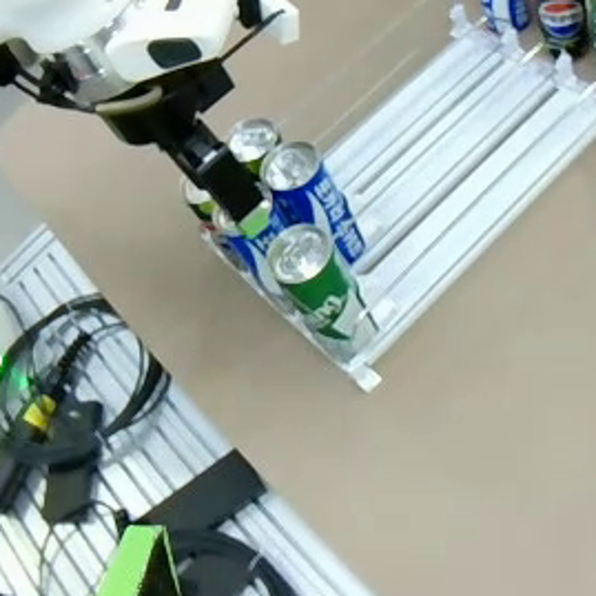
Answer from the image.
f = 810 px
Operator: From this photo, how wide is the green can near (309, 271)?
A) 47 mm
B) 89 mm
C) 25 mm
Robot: A)
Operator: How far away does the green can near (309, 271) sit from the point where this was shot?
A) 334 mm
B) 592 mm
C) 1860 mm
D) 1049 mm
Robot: B)
